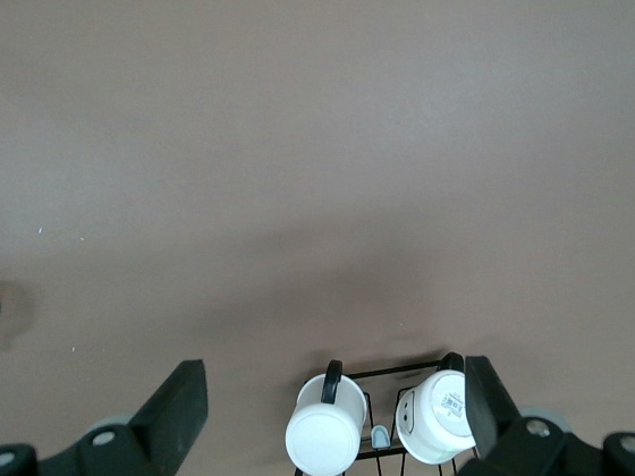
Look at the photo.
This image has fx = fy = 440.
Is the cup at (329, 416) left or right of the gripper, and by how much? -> Maybe 0.03 m to the left.
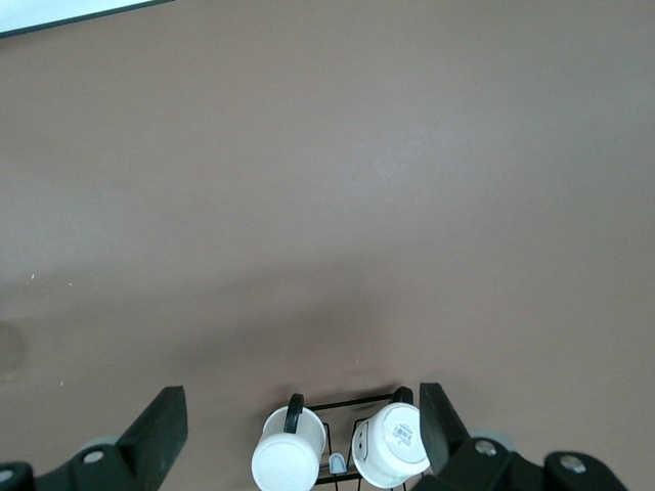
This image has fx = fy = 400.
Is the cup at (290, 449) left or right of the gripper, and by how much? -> Maybe 0.04 m to the left.
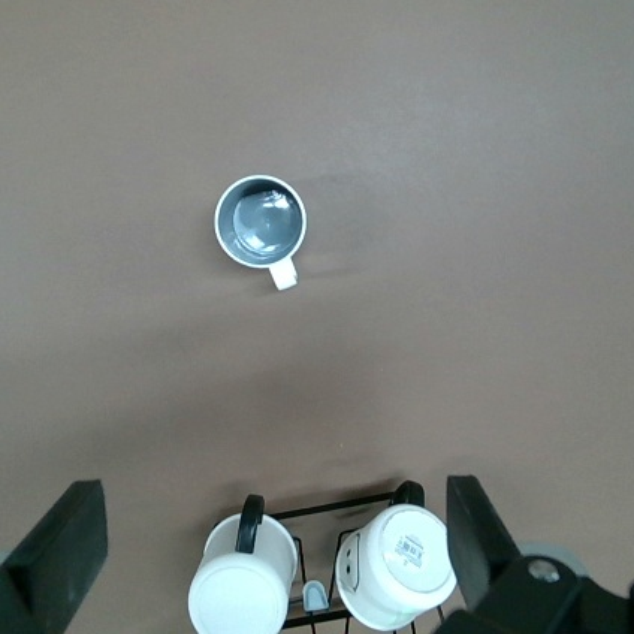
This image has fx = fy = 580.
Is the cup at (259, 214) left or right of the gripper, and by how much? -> Maybe 0.04 m to the left.
